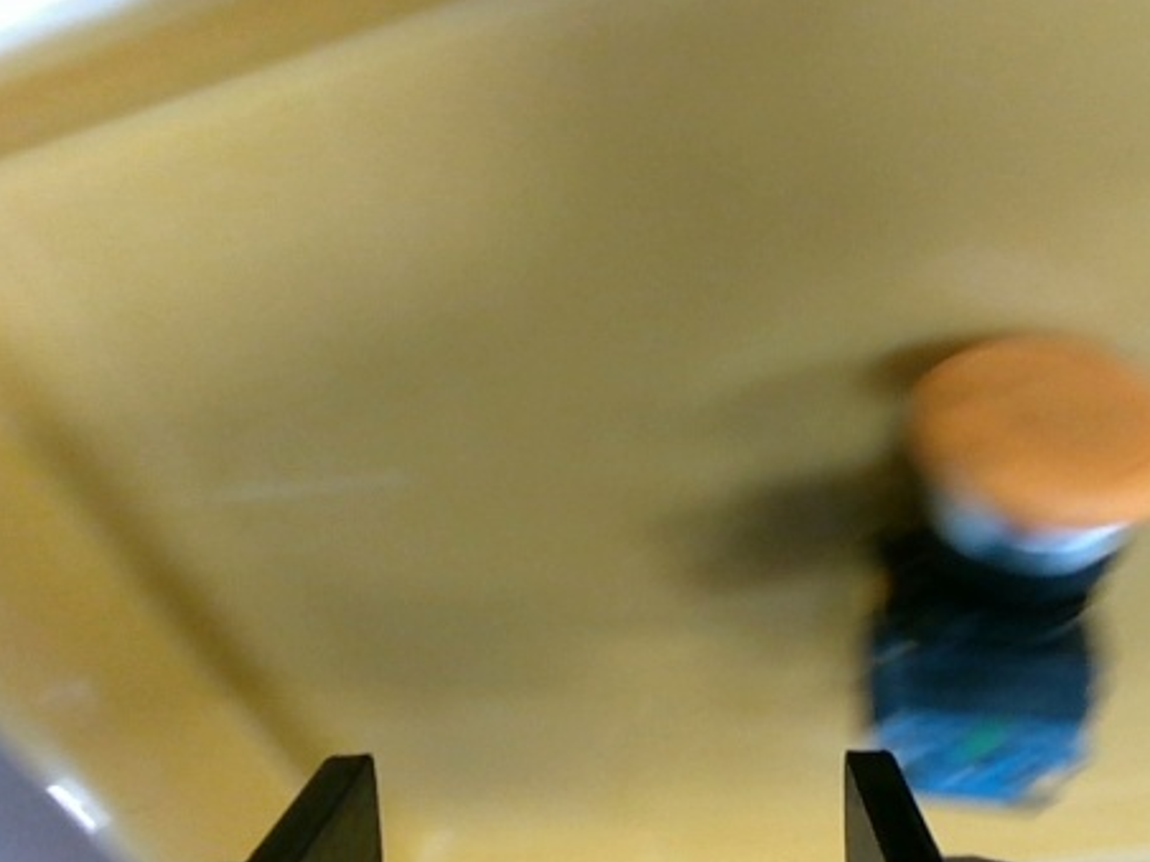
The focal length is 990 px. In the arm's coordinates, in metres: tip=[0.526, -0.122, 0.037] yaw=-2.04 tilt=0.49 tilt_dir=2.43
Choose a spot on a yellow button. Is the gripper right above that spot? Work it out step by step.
Yellow button: at (1057, 431)
Going straight down, the gripper lands at: (644, 611)
Error right in the image: about 0.064 m
Error up in the image: about 0.063 m
Image right, in the arm's axes = (cos(yaw), sin(yaw)) = (cos(-2.04), sin(-2.04)) = (-0.452, -0.892)
Image up, in the arm's axes = (-sin(yaw), cos(yaw)) = (0.892, -0.452)
Move = error right * image right + error up * image up = 0.064 * (-0.452, -0.892) + 0.063 * (0.892, -0.452) = (0.027, -0.086) m
Target = tip + move = (0.526, -0.122) + (0.027, -0.086) = (0.553, -0.208) m
Length of the move = sqrt(0.027^2 + (-0.086)^2) = 0.090 m
Lined up (within 0.02 m)? 0.090 >= 0.02, so no
